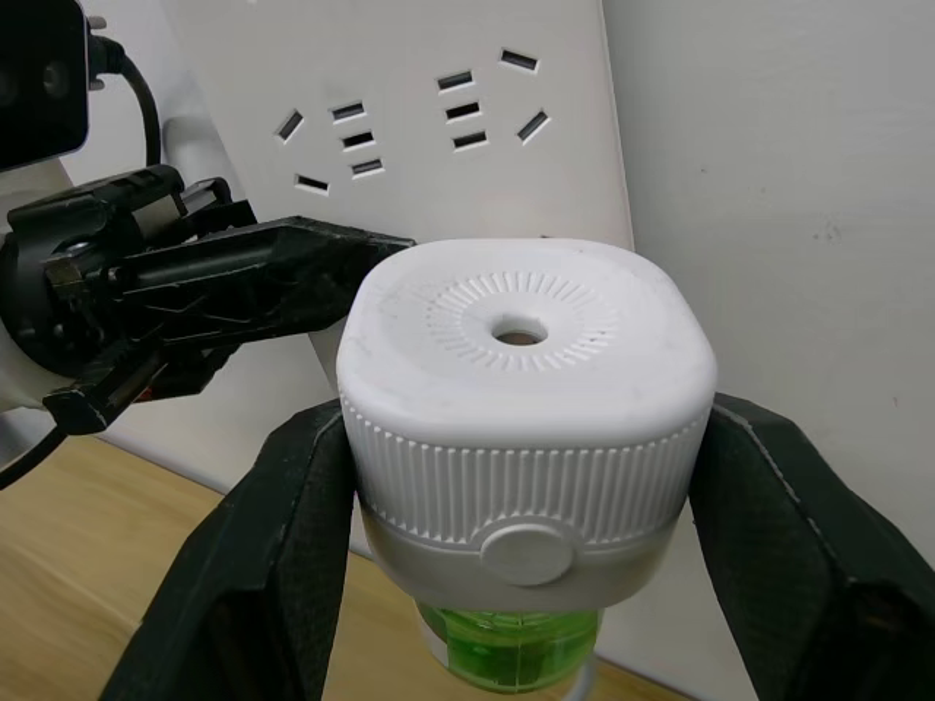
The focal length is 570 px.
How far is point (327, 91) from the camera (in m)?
0.132
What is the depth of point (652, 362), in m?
0.081
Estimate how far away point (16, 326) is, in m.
0.145
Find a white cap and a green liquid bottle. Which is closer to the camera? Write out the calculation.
White cap: at (523, 470), depth ≈ 7.4 cm
Green liquid bottle: at (504, 653), depth ≈ 10.7 cm
Depths: 7.4 < 10.7
Answer: white cap
